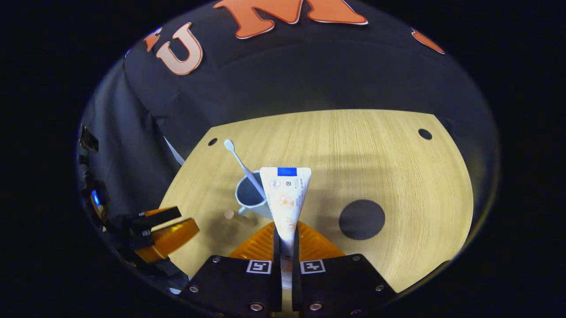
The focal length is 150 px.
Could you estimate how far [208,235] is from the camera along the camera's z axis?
302mm

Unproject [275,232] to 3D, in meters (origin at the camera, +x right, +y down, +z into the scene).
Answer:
(-0.007, 0.075, 0.117)

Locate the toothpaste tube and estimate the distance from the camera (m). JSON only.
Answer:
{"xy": [286, 199], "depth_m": 0.119}

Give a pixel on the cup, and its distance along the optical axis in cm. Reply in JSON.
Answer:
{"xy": [250, 195], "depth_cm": 25.1}

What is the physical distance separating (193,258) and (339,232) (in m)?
0.393

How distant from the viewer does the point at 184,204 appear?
434mm

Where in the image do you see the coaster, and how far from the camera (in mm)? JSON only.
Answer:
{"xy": [361, 219], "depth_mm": 217}

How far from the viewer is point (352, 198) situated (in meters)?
0.256

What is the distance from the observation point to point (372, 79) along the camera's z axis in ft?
1.088

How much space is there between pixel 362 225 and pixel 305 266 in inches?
8.13

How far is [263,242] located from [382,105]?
56.3 cm

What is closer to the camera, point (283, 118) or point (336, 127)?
point (336, 127)

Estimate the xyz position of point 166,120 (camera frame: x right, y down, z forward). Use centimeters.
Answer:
(-65.7, -27.4, 61.4)

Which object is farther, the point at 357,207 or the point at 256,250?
the point at 357,207

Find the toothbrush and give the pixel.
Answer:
(243, 165)

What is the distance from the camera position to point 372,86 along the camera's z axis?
0.354 meters

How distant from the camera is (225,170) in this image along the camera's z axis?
0.474 metres

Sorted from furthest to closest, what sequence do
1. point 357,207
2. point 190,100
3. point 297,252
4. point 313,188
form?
1. point 190,100
2. point 313,188
3. point 357,207
4. point 297,252

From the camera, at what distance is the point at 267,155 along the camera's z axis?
1.453ft

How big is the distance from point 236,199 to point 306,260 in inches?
12.94

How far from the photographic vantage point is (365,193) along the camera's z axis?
0.826 ft
